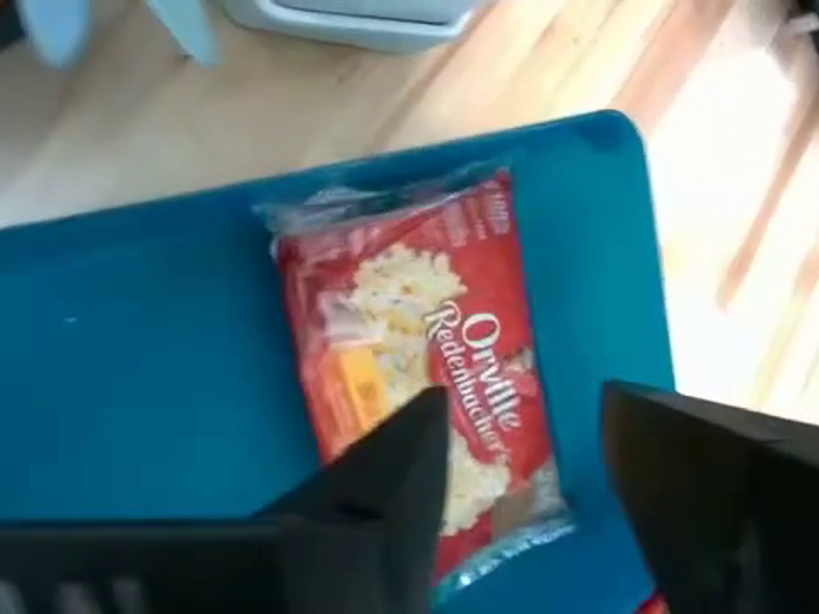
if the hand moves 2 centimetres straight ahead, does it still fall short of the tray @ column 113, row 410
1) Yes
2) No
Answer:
1) Yes
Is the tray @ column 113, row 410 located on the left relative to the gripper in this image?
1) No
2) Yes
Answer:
2) Yes
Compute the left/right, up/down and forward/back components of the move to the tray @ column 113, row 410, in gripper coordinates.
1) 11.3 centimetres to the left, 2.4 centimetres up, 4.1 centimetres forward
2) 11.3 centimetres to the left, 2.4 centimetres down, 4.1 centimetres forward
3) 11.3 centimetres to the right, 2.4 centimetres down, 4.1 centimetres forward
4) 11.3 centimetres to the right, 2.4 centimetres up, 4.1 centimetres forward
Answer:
2) 11.3 centimetres to the left, 2.4 centimetres down, 4.1 centimetres forward
